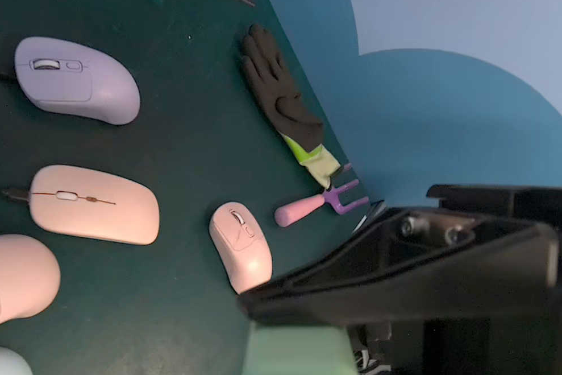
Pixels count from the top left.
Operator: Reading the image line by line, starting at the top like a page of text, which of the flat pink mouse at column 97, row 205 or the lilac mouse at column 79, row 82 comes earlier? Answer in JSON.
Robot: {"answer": "the lilac mouse"}
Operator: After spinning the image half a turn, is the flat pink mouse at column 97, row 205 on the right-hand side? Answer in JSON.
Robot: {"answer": "yes"}
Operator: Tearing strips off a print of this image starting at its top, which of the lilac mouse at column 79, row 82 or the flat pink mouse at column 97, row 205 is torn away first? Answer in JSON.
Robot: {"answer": "the lilac mouse"}
